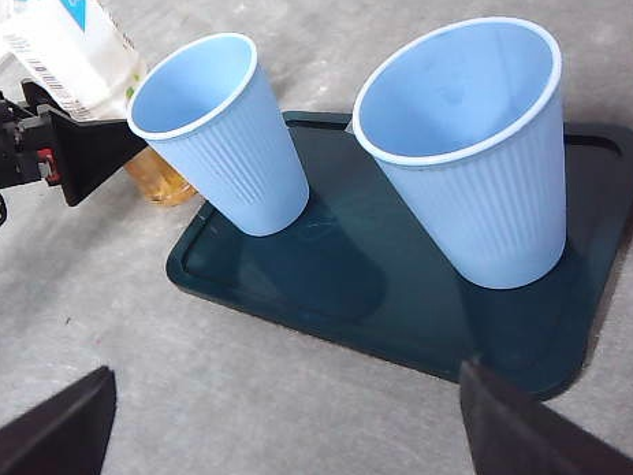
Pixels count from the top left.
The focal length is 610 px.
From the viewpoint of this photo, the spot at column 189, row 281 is 40 cm away.
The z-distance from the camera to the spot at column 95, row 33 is 37 cm.
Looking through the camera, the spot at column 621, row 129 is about 33 cm away.
